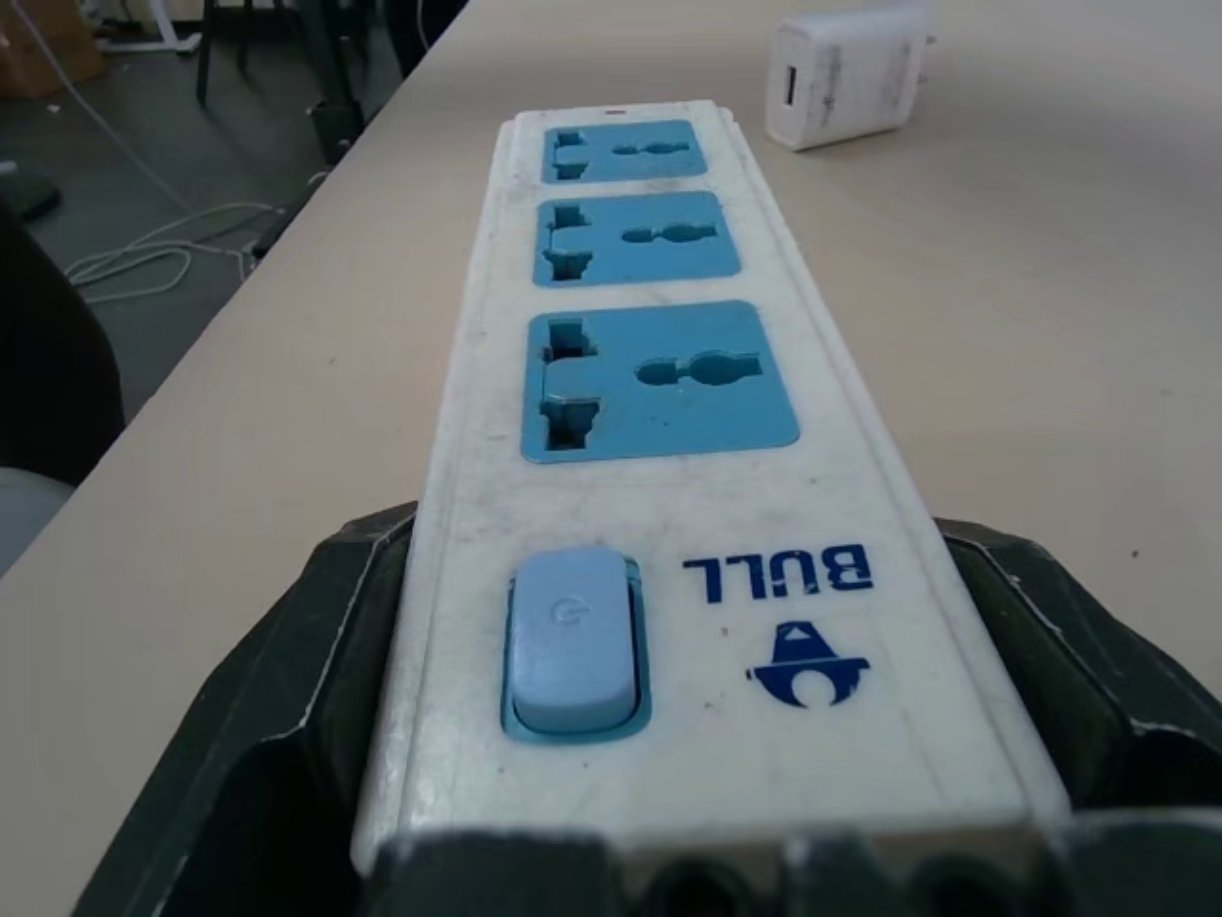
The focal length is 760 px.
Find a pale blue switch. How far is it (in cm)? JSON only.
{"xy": [569, 658], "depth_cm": 6.3}
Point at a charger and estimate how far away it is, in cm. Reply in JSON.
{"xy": [842, 48], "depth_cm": 24.7}
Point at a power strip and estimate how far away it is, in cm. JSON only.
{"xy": [673, 524], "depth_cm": 7.6}
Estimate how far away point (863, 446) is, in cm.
8.3
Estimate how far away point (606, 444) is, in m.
0.085
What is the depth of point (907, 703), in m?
0.062
